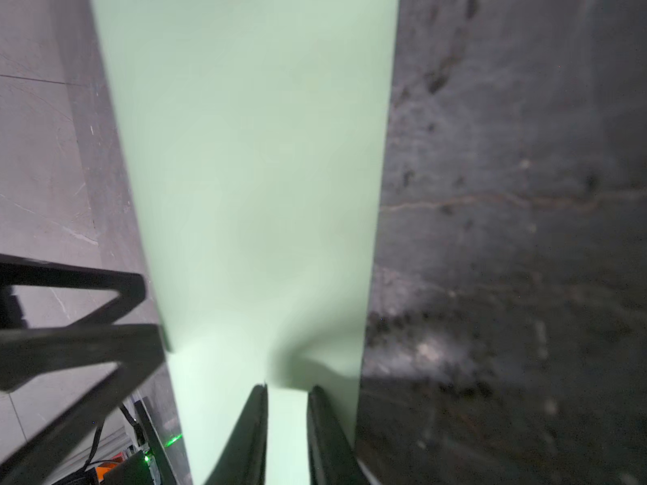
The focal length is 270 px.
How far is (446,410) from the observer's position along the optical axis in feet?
0.22

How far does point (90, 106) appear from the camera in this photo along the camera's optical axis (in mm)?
260

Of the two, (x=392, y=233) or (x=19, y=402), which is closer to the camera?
(x=392, y=233)

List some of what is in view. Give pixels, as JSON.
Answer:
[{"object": "sheet", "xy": [252, 168]}]

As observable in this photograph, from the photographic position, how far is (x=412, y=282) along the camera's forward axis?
65 mm

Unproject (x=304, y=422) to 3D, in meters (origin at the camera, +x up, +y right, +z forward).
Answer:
(-0.063, -0.008, 0.102)

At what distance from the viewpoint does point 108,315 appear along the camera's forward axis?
0.13 meters

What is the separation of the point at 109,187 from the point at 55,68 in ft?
1.03

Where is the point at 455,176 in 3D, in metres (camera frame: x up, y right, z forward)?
(0.012, 0.024, 0.055)

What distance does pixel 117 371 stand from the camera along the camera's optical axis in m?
0.09

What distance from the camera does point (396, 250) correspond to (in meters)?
0.07

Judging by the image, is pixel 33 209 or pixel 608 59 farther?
pixel 33 209

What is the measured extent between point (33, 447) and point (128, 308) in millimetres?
70

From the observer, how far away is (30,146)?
0.39 metres

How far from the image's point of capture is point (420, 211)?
0.06m

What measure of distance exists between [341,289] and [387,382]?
0.083 ft

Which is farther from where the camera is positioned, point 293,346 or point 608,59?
point 293,346

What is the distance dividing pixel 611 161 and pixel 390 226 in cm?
3.4
